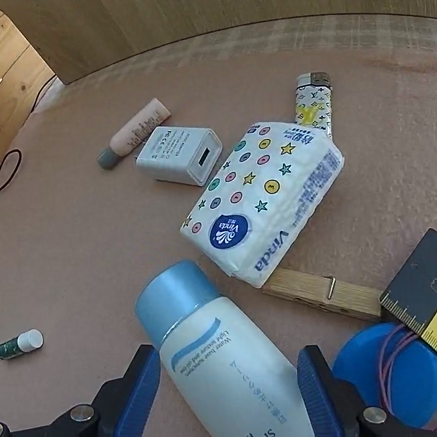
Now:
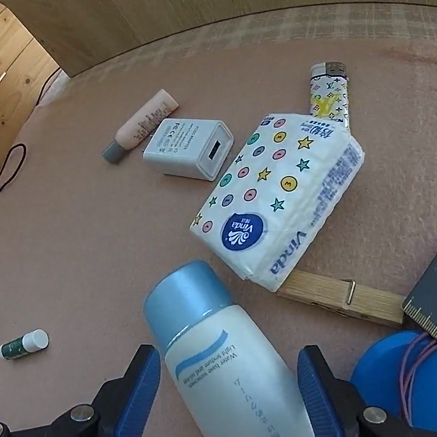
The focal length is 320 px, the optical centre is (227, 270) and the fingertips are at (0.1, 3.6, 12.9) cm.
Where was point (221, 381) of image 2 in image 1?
[217, 365]
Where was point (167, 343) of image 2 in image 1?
[161, 337]
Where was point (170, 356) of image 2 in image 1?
[165, 348]
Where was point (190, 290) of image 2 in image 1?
[180, 288]
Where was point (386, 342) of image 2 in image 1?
[365, 334]
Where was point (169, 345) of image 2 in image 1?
[164, 339]
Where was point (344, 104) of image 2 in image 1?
[327, 112]
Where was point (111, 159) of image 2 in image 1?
[106, 165]
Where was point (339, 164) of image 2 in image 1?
[319, 168]
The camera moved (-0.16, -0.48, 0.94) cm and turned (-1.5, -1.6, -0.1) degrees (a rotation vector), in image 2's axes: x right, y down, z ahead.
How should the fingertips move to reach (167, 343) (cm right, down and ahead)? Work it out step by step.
Same point in image 1: (161, 337)
Lens distortion: small
With the camera's turn undone = (161, 337) rotated by (1.5, 1.6, 0.1) degrees = (170, 328)
Disparity in y = 328 − 343 = -15 px
Pixels from centre = 328 − 270 = 58 px
Depth = (focal length × move down − pixels from centre × move ahead) ÷ disparity = (320 × (-0.48) − 58 × 0.94) ÷ (-15) = (-153.6 − 54.52) ÷ (-15) = -208.12 ÷ (-15) = 13.9 cm
Right of the camera = (x − centre x) × depth ÷ focal length = (167 − 227) × 13.9 ÷ 320 = -2.6 cm
Down from the camera = (y − centre y) × depth ÷ focal length = (343 − 270) × 13.9 ÷ 320 = 3.2 cm
Offset = (right, down, depth) − fingertips = (-2.6, 3.2, 13.9) − (0.1, 3.6, 12.9) = (-2.7, -0.4, 1.0) cm
Would the fingertips close on that exact spot? maybe
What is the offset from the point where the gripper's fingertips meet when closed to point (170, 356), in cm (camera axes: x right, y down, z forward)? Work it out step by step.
Same point in image 1: (165, 348)
Lens distortion: small
With the camera's turn undone = (165, 348) rotated by (1.5, 1.6, 0.1) degrees = (174, 339)
Disparity in y = 339 − 356 = -17 px
Pixels from centre = 339 − 270 = 69 px
Depth = (focal length × move down − pixels from centre × move ahead) ÷ disparity = (320 × (-0.48) − 69 × 0.94) ÷ (-17) = (-153.6 − 64.86) ÷ (-17) = -218.46 ÷ (-17) = 12.9 cm
Right of the camera ≈ -2.4 cm
Down from the camera ≈ 3.6 cm
Offset = (right, down, depth) − fingertips = (-2.4, 3.6, 12.9) − (0.1, 3.6, 12.9) = (-2.5, 0.0, 0.0) cm
Would the fingertips close on that exact spot? maybe
